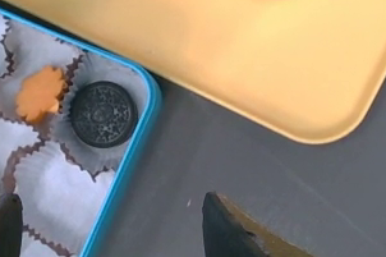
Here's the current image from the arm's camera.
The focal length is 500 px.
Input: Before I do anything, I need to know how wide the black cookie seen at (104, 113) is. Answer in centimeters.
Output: ~4.4 cm
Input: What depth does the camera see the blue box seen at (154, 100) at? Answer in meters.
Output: ~0.307 m
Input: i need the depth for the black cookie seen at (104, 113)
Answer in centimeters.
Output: ~33.5 cm
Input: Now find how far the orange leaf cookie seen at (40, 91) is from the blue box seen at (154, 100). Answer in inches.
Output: ~3.1 in
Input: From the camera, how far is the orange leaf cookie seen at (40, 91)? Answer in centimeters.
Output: ~33.5 cm
